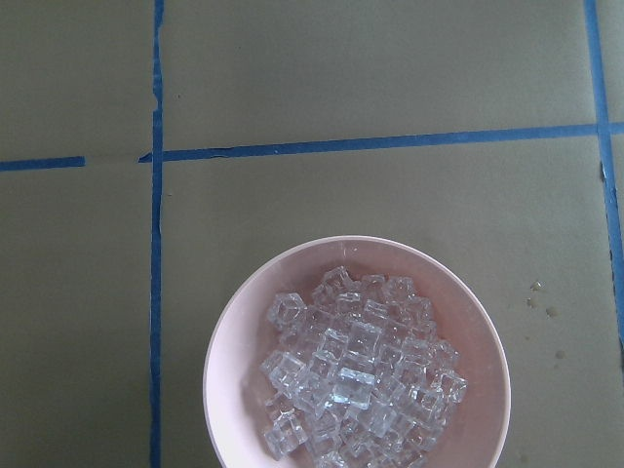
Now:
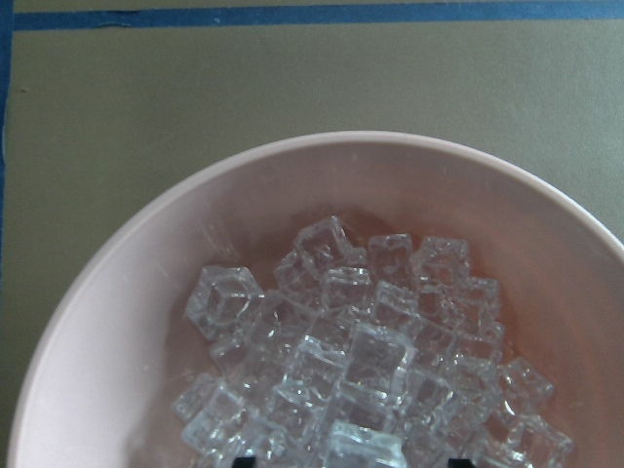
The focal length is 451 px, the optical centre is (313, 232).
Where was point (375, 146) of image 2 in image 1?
[354, 241]
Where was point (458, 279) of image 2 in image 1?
[408, 298]
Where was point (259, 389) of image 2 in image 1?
[305, 355]
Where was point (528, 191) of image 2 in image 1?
[423, 259]
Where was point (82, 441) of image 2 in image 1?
[224, 376]
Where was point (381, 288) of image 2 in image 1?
[367, 303]
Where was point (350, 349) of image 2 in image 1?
[351, 334]
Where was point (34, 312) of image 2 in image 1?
[180, 319]
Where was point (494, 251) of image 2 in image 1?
[422, 283]
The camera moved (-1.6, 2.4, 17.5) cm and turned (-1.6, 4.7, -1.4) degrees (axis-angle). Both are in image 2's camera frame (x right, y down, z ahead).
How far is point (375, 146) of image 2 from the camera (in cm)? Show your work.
In image 1: (354, 241)
Lens distortion: small
Corrected for the turn = (354, 241) rotated by (1.6, -4.7, 1.4) degrees = (317, 229)
Shift in y = 229 - 146 = 83 px
Pixels from centre = 229 - 232 = -3 px
Depth = (focal length * move down - pixels from centre * move ahead) / shift = (451 * 2.4 - (-3) * 17.5) / 83 = (1082.4 - (-52.5)) / 83 = 1134.9 / 83 = 13.7 cm
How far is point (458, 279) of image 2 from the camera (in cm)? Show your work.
In image 1: (408, 298)
Lens distortion: small
Corrected for the turn = (408, 298) rotated by (1.6, -4.7, 1.4) degrees = (368, 286)
Shift in x = 368 - 458 = -90 px
Pixels from centre = 368 - 313 = 55 px
Depth = (focal length * move right - pixels from centre * move ahead) / shift = (451 * (-1.6) - 55 * 17.5) / (-90) = (-721.6 - 962.5) / (-90) = -1684.1 / (-90) = 18.7 cm
